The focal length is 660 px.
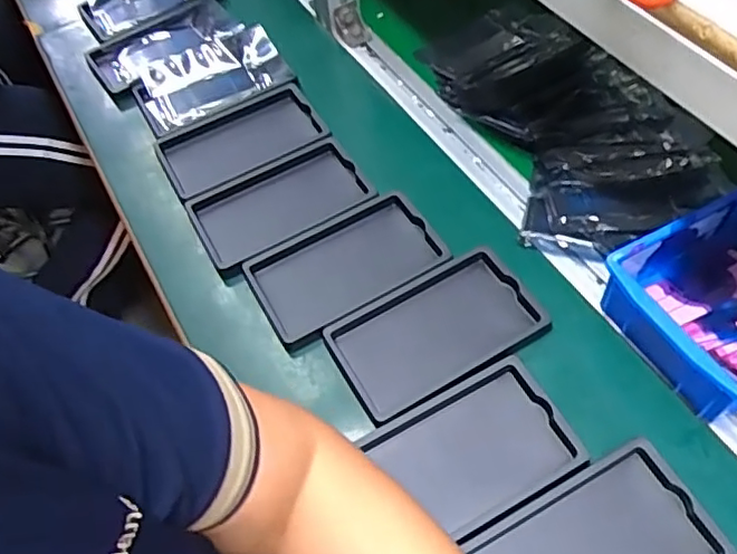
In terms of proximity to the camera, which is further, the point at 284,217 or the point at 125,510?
the point at 284,217

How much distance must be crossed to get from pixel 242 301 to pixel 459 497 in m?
0.241

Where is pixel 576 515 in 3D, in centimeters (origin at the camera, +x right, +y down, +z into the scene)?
(13.8, 15.8, 43.5)

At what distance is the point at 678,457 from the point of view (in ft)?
1.517

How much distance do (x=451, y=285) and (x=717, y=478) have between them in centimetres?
23.9

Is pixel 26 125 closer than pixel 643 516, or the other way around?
pixel 643 516

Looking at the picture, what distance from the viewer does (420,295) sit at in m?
0.553

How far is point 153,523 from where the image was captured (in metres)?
0.267

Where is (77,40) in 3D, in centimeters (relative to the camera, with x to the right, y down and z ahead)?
(-33.3, -27.1, 75.1)

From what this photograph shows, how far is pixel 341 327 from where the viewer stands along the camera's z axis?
520 mm

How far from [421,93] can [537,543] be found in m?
0.452

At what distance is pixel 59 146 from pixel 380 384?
0.766 meters

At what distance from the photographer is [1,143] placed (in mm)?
1008

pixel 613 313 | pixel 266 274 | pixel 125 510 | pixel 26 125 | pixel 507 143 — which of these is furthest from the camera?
pixel 26 125

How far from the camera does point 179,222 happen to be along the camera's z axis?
1.953 ft

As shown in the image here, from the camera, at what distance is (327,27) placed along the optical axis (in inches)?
29.76

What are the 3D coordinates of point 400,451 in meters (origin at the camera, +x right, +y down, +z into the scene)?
(0.023, 0.124, 0.465)

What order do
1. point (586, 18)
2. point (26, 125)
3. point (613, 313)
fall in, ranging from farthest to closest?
point (26, 125)
point (613, 313)
point (586, 18)

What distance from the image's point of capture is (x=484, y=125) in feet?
2.095

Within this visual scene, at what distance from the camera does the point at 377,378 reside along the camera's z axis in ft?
1.789

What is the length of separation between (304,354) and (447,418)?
12.6 cm

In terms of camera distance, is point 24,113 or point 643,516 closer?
point 643,516

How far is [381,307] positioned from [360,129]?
0.844ft
